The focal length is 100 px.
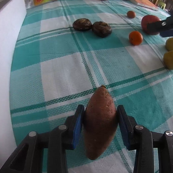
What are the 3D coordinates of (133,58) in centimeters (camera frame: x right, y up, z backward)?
(9.5, 5.8, -19.2)

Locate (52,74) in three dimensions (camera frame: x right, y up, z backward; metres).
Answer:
(-0.056, 0.020, -0.165)

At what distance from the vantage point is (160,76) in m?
0.175

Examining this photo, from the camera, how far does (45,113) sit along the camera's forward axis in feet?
0.449

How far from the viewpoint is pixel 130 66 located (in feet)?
0.599

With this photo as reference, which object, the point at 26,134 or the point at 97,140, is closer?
the point at 97,140

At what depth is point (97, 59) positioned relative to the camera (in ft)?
0.605

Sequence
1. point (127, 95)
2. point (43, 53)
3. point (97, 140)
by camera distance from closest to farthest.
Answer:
point (97, 140) → point (127, 95) → point (43, 53)

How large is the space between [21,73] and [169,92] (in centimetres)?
28.6

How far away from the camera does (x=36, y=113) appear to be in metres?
0.135

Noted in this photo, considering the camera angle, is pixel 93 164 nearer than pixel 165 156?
No

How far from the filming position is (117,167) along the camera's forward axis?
0.348 ft

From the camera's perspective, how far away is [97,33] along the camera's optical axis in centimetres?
20.5

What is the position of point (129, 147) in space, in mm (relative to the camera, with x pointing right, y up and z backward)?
(30, -46, -62)

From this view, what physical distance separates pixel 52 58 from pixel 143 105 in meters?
0.179

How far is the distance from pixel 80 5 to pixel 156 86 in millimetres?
378

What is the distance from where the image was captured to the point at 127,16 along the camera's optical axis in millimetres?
283

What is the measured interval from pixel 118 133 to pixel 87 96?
69 millimetres

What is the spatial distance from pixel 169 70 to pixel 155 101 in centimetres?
10.5

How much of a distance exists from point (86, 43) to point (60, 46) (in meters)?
0.054

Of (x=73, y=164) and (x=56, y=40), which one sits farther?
(x=56, y=40)

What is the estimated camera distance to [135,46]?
0.210m

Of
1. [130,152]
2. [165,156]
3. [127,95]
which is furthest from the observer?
[127,95]
